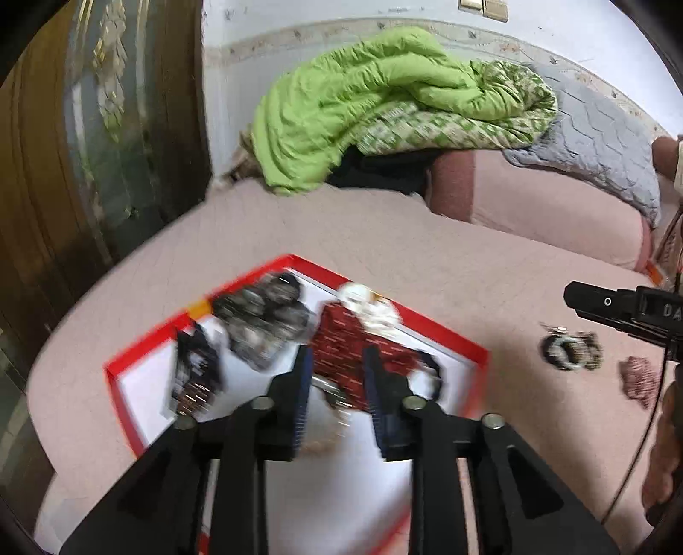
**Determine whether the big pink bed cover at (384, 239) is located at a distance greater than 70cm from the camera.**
nope

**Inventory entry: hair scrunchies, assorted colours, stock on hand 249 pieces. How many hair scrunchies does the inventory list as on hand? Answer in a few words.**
249 pieces

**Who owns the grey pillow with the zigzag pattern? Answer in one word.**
Unknown

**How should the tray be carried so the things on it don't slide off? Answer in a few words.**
Keep it level, with both sides supported

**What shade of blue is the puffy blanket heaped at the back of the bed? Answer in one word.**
Green

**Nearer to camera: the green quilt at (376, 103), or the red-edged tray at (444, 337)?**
red-edged tray

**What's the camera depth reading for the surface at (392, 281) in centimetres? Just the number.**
33.9

